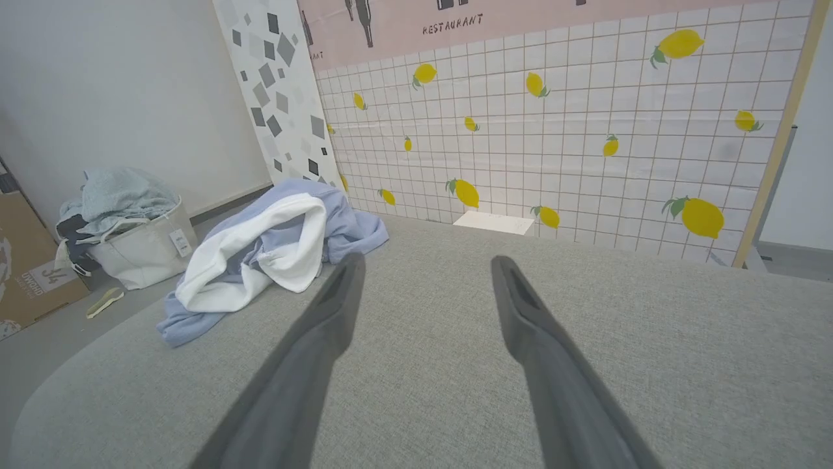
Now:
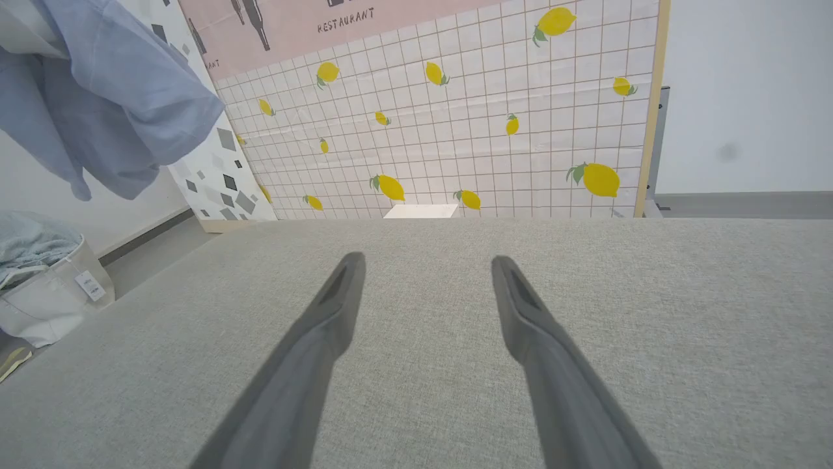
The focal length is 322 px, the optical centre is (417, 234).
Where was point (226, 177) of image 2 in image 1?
[311, 162]
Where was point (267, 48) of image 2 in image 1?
[370, 45]
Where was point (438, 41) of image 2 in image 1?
[545, 52]
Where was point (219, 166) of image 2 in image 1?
[306, 151]
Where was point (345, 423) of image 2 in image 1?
[463, 426]
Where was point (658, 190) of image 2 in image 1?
[765, 237]
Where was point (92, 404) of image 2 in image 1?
[213, 356]
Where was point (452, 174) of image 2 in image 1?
[534, 188]
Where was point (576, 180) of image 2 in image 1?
[674, 213]
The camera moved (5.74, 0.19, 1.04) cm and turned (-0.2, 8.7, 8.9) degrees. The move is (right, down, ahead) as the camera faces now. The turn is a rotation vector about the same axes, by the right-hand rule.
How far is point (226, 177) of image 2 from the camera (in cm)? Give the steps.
Match in image 1: (311, 162)
Lens distortion: small
Without the rotation = (311, 162) rotated by (0.2, -8.7, -8.9) degrees = (243, 178)
Shift in x = 243 - 226 = 17 px
Pixels from centre = 243 - 417 = -174 px
Depth = (focal length * move right - pixels from centre * move ahead) / shift = (322 * 5.74 - (-174) * 1.04) / 17 = (1848.28 - (-180.96)) / 17 = 2029.24 / 17 = 119.4 cm
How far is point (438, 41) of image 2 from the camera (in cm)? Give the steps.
Match in image 1: (545, 52)
Lens distortion: small
Without the rotation = (545, 52) rotated by (0.2, -8.7, -8.9) degrees = (464, 45)
Shift in x = 464 - 438 = 26 px
Pixels from centre = 464 - 417 = 47 px
Depth = (focal length * move right - pixels from centre * move ahead) / shift = (322 * 5.74 - 47 * 1.04) / 26 = (1848.28 - 48.88) / 26 = 1799.4 / 26 = 69.2 cm
